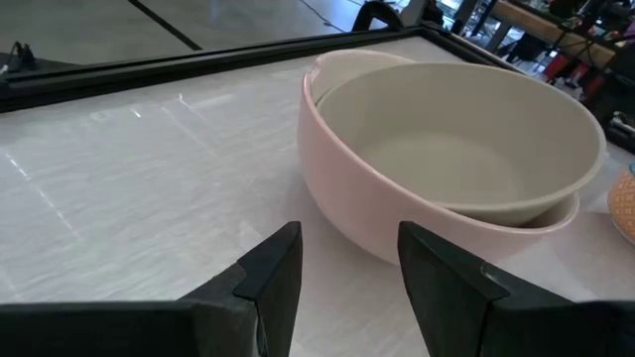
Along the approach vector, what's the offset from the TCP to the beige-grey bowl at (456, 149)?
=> 151 millimetres more.
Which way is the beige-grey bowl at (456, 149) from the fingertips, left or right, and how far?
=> Best guess: 98 millimetres right.
